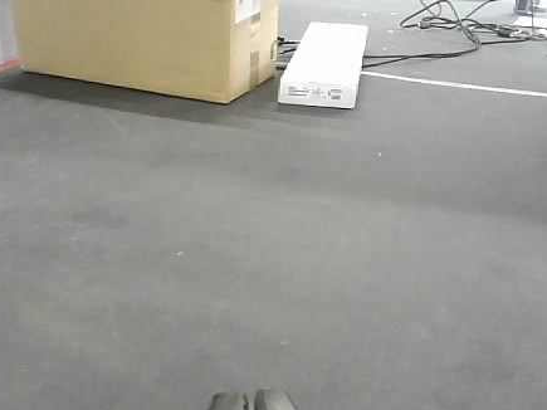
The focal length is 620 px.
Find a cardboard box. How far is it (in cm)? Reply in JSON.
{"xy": [195, 49], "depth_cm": 109.3}
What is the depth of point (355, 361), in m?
0.516
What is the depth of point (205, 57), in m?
1.093
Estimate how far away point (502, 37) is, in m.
1.757
